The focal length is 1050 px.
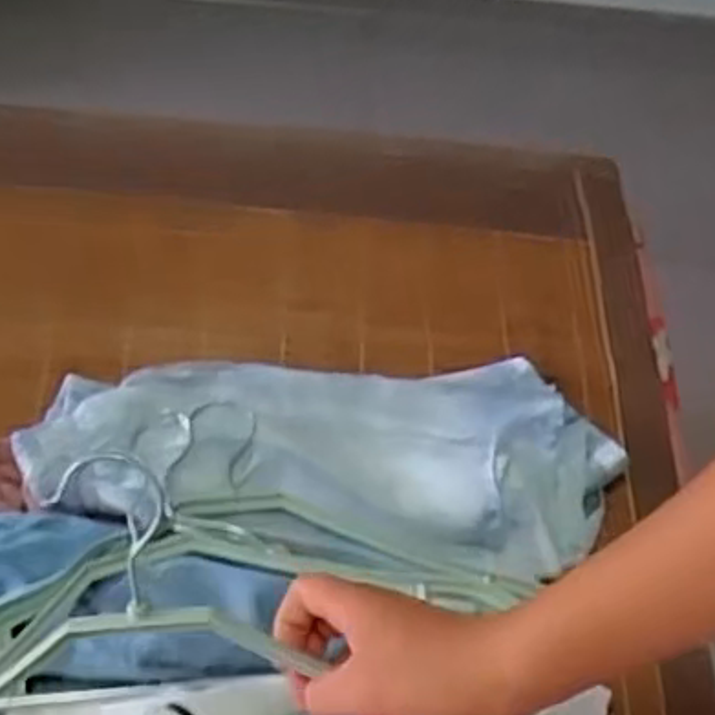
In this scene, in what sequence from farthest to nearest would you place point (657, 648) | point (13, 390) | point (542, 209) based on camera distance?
point (542, 209) → point (13, 390) → point (657, 648)

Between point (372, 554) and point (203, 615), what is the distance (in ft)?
0.694

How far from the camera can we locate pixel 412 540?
0.741m

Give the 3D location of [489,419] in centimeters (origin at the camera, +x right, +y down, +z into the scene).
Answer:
(9.6, 4.7, 78.1)

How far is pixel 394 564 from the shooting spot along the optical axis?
66.8cm

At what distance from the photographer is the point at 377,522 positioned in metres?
0.700

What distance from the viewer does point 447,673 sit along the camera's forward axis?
1.413ft

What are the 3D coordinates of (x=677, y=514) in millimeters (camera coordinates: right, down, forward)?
(121, 61, 407)

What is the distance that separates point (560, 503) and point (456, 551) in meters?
0.092

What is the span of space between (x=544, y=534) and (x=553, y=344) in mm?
193

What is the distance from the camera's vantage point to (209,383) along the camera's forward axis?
754mm

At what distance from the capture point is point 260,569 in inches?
24.42

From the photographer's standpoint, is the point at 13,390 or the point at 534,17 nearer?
the point at 13,390

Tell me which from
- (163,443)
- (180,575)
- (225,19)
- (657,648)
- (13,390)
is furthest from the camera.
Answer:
(225,19)

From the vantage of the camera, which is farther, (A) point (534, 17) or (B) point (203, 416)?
(A) point (534, 17)

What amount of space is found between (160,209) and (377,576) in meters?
0.391

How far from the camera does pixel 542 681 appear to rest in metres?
0.429

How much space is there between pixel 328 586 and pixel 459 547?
0.878 ft

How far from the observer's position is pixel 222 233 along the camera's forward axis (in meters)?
0.886

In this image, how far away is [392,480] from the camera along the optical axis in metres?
0.725

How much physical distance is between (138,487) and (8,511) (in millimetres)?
88

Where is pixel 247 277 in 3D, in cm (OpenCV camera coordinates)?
(-9.1, -6.5, 86.6)
